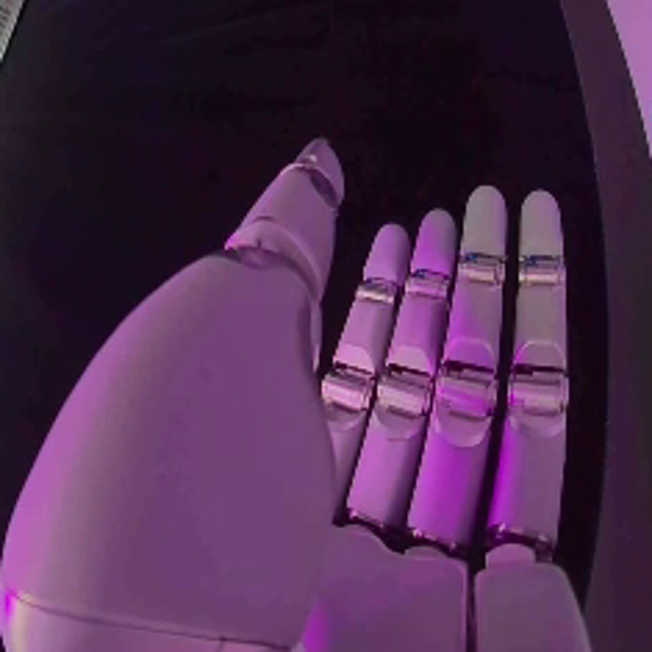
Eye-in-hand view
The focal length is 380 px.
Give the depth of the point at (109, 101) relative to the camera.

0.735 m

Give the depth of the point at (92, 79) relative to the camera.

0.755 m

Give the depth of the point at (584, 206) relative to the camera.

0.535 m

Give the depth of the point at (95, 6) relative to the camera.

0.788 m

